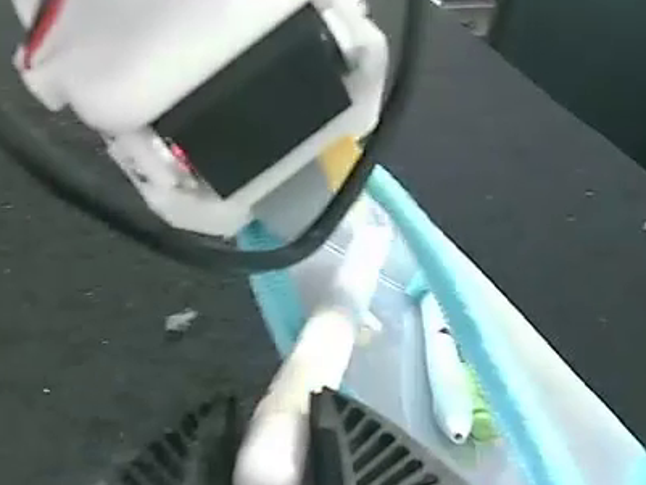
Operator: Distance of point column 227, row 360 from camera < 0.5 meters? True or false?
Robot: True.
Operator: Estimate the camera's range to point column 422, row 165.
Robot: Depth: 0.418 meters.
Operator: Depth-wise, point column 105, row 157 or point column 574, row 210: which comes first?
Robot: Closer: point column 105, row 157
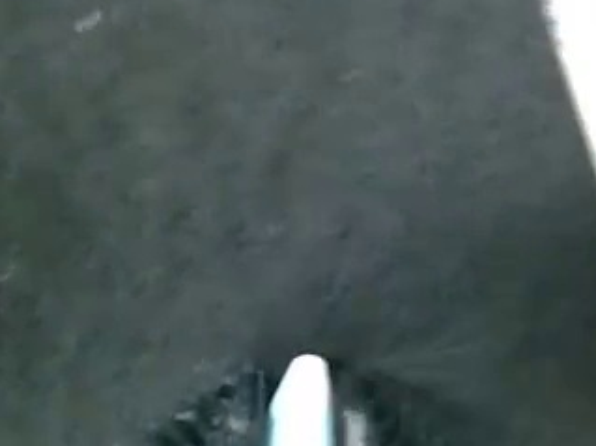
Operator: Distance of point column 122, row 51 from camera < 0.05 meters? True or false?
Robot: False.
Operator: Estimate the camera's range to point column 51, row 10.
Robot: Depth: 0.103 meters.
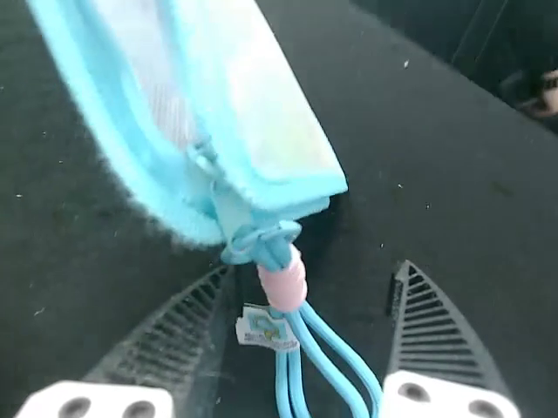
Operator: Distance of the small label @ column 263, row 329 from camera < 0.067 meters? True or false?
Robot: False.
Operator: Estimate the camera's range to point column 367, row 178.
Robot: Depth: 0.278 meters.
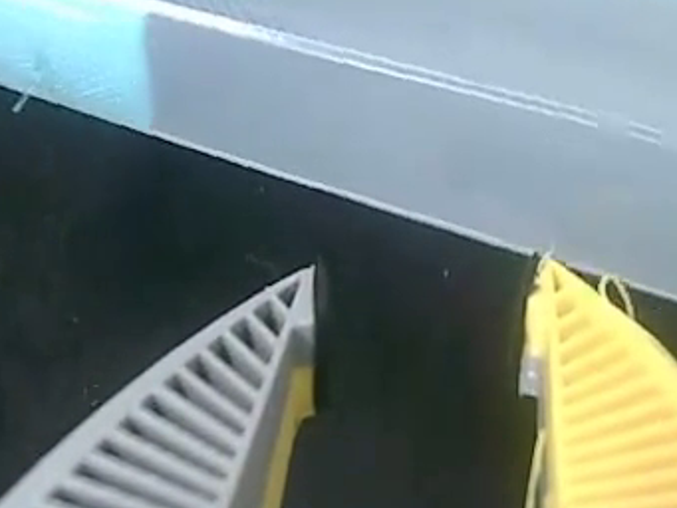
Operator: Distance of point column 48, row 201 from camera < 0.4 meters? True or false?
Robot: True.
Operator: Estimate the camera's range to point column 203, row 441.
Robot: Depth: 0.099 meters.
